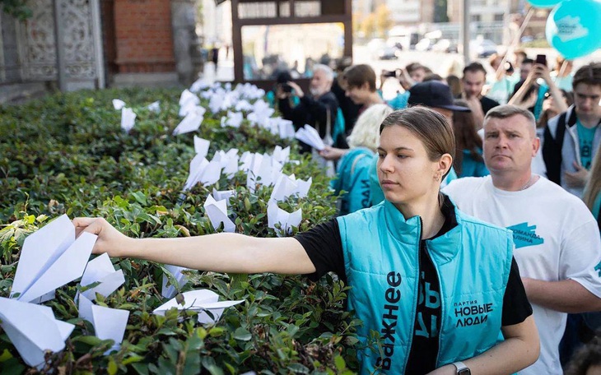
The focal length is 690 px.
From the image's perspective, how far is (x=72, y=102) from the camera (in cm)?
812

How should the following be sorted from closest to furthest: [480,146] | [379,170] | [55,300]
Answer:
[55,300], [379,170], [480,146]

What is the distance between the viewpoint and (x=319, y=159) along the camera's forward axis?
7.63 m

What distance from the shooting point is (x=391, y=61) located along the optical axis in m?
44.5

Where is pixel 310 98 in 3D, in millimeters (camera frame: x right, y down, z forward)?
(116, -1004, 7809)

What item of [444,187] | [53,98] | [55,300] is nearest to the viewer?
[55,300]

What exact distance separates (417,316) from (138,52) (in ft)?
46.8

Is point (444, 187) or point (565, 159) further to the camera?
point (565, 159)

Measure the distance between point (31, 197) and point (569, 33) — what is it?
5540 millimetres

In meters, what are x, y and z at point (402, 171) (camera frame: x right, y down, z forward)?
(0.35, -0.05, 2.36)

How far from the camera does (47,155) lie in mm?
4613

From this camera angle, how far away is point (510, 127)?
11.3 feet

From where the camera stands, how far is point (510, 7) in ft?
251

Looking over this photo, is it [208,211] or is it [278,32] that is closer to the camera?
[208,211]

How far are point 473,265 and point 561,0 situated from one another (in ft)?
20.5

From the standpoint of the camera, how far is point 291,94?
29.6 ft

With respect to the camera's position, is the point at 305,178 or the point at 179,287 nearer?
the point at 179,287

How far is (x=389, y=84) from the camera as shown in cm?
2252

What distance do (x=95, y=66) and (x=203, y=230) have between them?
12.9m

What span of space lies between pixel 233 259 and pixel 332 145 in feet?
18.4

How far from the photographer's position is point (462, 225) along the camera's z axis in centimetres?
239

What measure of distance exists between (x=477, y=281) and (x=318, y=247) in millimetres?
550

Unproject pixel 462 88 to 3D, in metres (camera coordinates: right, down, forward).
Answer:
(1.99, -1.22, 8.56)
